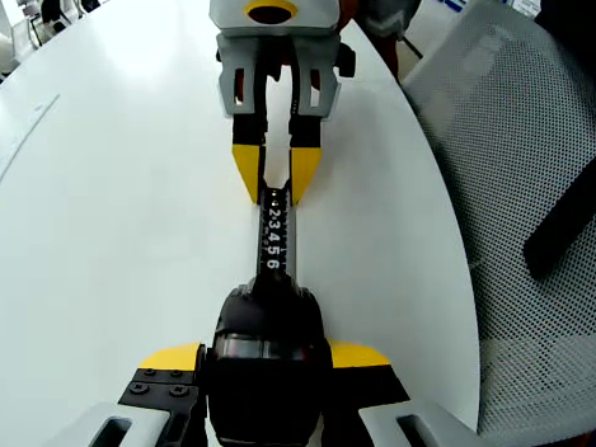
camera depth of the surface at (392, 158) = 25 cm
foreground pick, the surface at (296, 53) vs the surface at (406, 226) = the surface at (296, 53)
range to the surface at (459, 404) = 14 cm
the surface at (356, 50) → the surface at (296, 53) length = 29 cm
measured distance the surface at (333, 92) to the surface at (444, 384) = 23 cm
